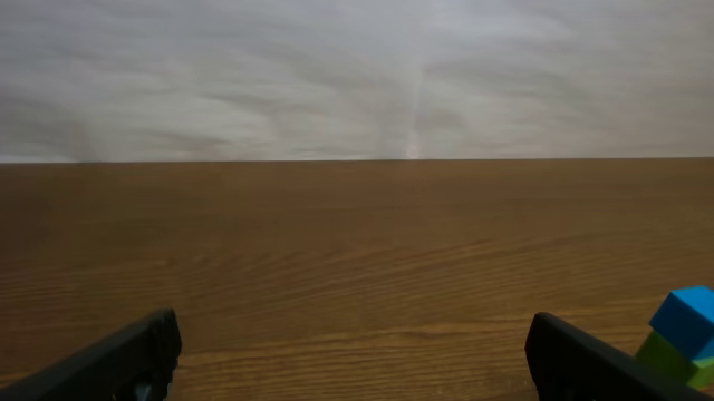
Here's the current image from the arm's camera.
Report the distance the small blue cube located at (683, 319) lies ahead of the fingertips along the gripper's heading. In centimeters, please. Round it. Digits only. 10
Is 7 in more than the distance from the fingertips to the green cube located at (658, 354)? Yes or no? no
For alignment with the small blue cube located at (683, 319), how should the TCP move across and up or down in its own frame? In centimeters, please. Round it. right by 19, down by 8
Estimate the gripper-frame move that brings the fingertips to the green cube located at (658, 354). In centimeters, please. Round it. right by 19, down by 11, forward by 10
